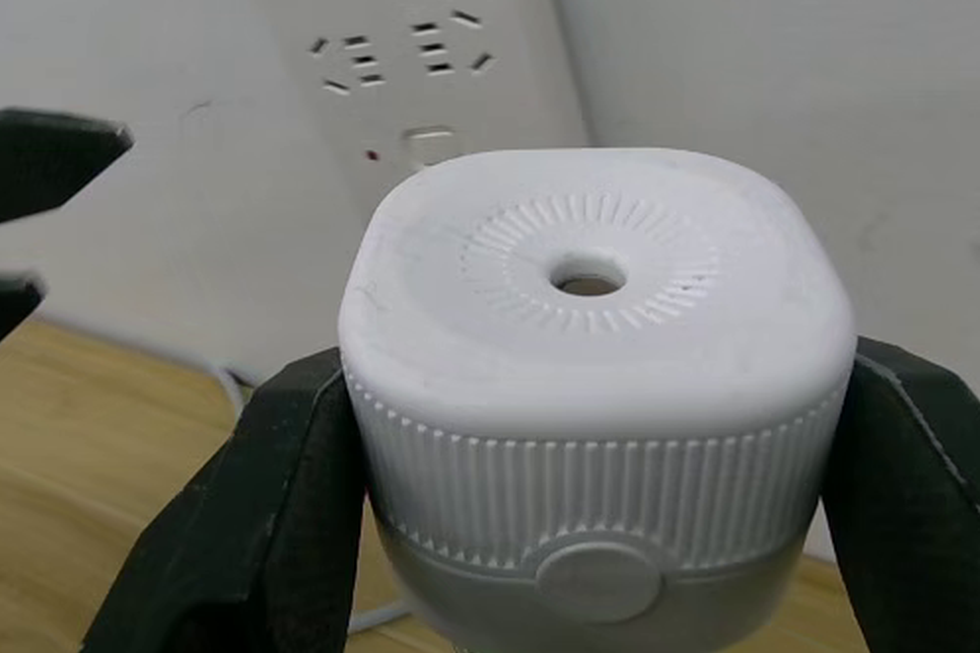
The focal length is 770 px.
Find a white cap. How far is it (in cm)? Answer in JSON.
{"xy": [594, 464], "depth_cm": 7.0}
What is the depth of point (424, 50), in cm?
22.3
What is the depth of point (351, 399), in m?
0.084
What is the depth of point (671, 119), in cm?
25.0
